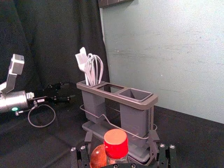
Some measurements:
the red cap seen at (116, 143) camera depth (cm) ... 15.4
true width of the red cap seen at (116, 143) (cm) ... 2.9
